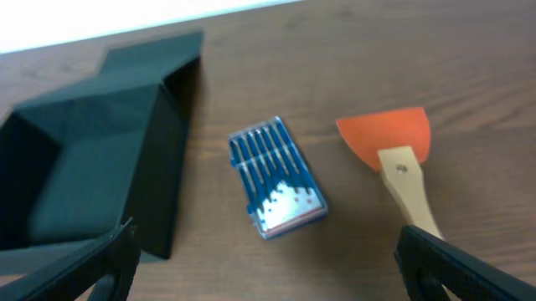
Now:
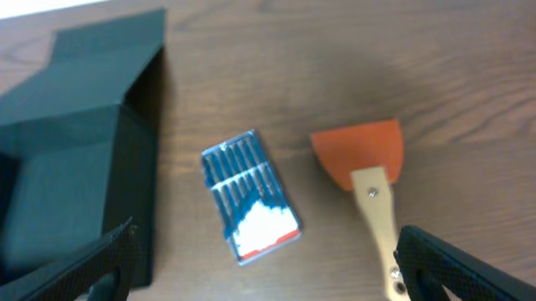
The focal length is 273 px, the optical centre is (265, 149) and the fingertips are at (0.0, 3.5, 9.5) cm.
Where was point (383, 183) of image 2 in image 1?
[412, 161]
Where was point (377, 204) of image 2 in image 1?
[407, 181]
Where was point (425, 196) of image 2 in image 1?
[458, 176]
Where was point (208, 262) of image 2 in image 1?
[229, 237]
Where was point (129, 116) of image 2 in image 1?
[166, 97]
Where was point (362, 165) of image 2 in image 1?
[389, 145]
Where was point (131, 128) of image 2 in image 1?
[167, 106]
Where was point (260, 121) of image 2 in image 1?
[285, 113]
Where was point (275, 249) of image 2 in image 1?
[300, 225]
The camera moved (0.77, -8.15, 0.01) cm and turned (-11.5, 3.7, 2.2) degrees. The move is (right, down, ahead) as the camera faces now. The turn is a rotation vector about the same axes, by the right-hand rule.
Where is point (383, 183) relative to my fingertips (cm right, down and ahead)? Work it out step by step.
Same point in image 1: (412, 161)
Lens distortion: small
Without the rotation = (412, 161) rotated by (11.5, -3.7, -2.2) degrees = (391, 101)
Parallax in y = 101 − 183 = -82 px
Pixels from centre = 101 − 149 = -48 px
Depth = (focal length × move down − pixels from centre × move ahead) ÷ parallax = (273 × (-8.15) − (-48) × 0.01) ÷ (-82) = (-2224.95 − (-0.48)) ÷ (-82) = -2224.47 ÷ (-82) = 27.1 cm
Right of the camera = (x − centre x) × depth ÷ focal length = (383 − 265) × 27.1 ÷ 273 = 11.7 cm
Down from the camera = (y − centre y) × depth ÷ focal length = (183 − 149) × 27.1 ÷ 273 = 3.4 cm
From the fingertips = (right, down, depth) − fingertips = (11.7, 3.4, 27.1) − (0.0, 3.5, 9.5) = (11.7, -0.1, 17.6) cm
If I closed now, would that point be between the fingertips? no
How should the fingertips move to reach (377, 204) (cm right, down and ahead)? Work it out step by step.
Same point in image 1: (407, 181)
Lens distortion: small
Without the rotation = (407, 181) rotated by (11.5, -3.7, -2.2) degrees = (385, 121)
Parallax in y = 121 − 204 = -83 px
Pixels from centre = 121 − 149 = -28 px
Depth = (focal length × move down − pixels from centre × move ahead) ÷ parallax = (273 × (-8.15) − (-28) × 0.01) ÷ (-83) = (-2224.95 − (-0.28)) ÷ (-83) = -2224.67 ÷ (-83) = 26.8 cm
Right of the camera = (x − centre x) × depth ÷ focal length = (377 − 265) × 26.8 ÷ 273 = 11.0 cm
Down from the camera = (y − centre y) × depth ÷ focal length = (204 − 149) × 26.8 ÷ 273 = 5.4 cm
From the fingertips = (right, down, depth) − fingertips = (11.0, 5.4, 26.8) − (0.0, 3.5, 9.5) = (11.0, 1.9, 17.3) cm
If I closed now, would that point be between the fingertips? no
